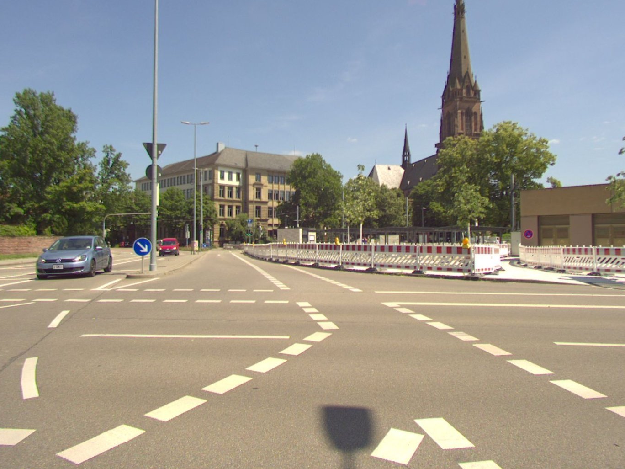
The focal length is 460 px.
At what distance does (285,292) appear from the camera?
11039 millimetres

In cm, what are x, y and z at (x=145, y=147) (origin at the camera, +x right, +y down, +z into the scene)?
(-605, -305, 1625)

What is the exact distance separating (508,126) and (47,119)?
70227 millimetres

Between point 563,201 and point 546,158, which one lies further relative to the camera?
point 546,158

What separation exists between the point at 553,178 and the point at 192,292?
73.8 metres

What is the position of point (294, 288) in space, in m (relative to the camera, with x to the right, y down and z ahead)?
(-0.48, 1.38, 12.04)

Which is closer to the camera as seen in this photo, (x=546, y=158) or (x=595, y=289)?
(x=595, y=289)

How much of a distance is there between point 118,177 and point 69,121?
19862 millimetres

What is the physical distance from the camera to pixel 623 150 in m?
20.7

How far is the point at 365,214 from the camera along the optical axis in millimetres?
28044

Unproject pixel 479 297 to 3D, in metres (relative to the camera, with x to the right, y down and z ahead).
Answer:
(3.68, 1.36, 10.30)

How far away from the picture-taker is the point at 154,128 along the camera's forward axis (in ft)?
53.1

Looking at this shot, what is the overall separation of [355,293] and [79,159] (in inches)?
2609

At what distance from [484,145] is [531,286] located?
67.0m

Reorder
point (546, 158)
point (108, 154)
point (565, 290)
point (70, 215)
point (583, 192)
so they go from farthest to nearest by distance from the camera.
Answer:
point (546, 158), point (108, 154), point (70, 215), point (583, 192), point (565, 290)

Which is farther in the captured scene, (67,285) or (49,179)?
(49,179)

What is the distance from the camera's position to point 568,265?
19.4 m

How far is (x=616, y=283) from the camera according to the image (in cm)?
1464

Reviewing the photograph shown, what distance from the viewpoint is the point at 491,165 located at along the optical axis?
251ft

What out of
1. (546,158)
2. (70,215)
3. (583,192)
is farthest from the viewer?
(546,158)

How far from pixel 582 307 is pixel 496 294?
2241 millimetres

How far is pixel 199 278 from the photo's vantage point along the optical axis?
48.3ft

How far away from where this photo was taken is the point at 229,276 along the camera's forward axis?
52.2ft
